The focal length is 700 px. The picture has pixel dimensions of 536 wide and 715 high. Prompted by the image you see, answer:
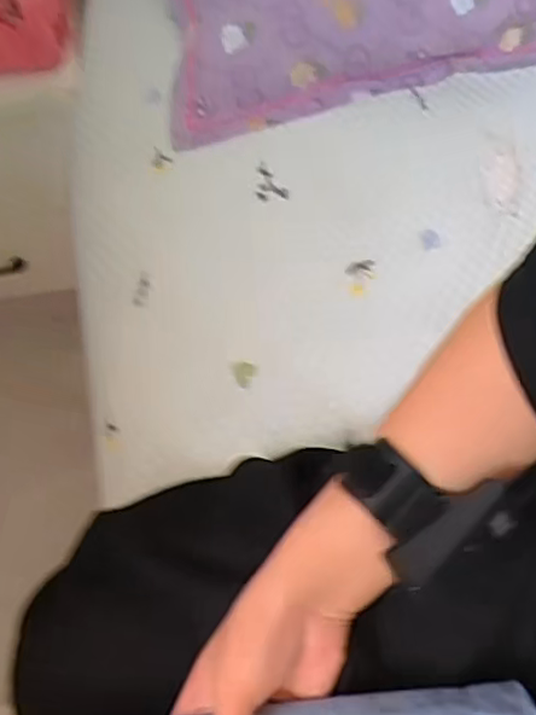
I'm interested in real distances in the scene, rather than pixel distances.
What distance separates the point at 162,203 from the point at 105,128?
4.11 inches

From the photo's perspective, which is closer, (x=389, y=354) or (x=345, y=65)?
(x=389, y=354)

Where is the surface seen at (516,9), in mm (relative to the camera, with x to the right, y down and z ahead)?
(241, -335, 701)

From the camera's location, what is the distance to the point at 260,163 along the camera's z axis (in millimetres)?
700

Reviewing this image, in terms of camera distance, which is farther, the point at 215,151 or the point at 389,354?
the point at 215,151

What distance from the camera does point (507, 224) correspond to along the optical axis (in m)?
0.676

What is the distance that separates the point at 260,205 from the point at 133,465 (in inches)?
10.87

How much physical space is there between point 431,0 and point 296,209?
9.27 inches

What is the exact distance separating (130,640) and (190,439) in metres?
0.207

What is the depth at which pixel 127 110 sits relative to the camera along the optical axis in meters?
0.742

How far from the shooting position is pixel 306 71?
70.8 cm

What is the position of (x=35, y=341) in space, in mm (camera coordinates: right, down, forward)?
(-384, -24, 1175)

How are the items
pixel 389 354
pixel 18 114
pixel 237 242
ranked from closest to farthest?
pixel 389 354, pixel 237 242, pixel 18 114

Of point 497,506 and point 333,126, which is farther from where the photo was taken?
point 333,126

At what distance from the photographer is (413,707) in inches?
14.20

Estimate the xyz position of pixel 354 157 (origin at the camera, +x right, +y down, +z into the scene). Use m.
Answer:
(0.087, -0.197, 0.713)

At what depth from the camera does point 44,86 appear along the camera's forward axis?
814mm

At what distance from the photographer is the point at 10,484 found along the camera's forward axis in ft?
3.811

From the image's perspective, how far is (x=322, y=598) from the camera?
1.176ft

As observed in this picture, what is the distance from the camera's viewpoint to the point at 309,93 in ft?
2.381

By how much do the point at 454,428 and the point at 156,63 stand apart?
1.878 feet

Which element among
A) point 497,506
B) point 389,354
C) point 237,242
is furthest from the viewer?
point 237,242

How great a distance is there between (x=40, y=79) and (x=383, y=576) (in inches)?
27.22
